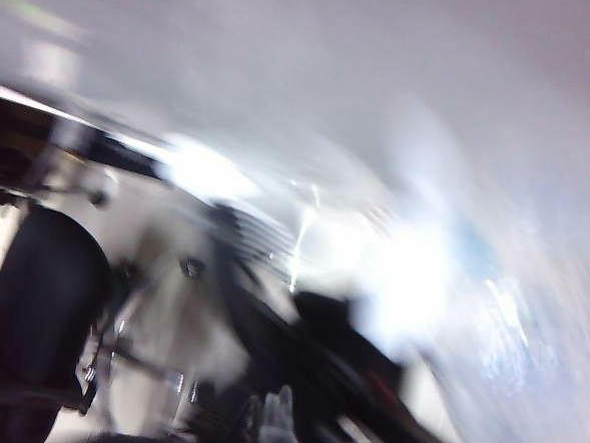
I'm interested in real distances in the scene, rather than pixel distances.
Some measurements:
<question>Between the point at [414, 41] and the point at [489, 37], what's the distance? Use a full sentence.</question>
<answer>A string stretched from the point at [414, 41] to the point at [489, 37] would measure 33 mm.</answer>
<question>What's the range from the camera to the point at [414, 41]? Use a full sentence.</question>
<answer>The point at [414, 41] appears at a camera distance of 217 mm.</answer>
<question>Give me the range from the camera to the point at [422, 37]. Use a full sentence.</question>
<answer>The picture puts the point at [422, 37] at a depth of 216 mm.</answer>
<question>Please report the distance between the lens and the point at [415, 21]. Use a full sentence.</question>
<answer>The picture puts the point at [415, 21] at a depth of 217 mm.</answer>
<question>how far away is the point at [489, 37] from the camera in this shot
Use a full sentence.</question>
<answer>The camera's distance to the point at [489, 37] comes out to 202 mm.</answer>
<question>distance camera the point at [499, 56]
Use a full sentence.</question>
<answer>The distance between the lens and the point at [499, 56] is 199 mm.</answer>
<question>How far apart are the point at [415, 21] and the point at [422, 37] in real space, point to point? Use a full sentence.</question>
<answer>Taking depth into account, the point at [415, 21] and the point at [422, 37] are 9 mm apart.</answer>
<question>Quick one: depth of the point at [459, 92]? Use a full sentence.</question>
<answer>The picture puts the point at [459, 92] at a depth of 206 mm.</answer>
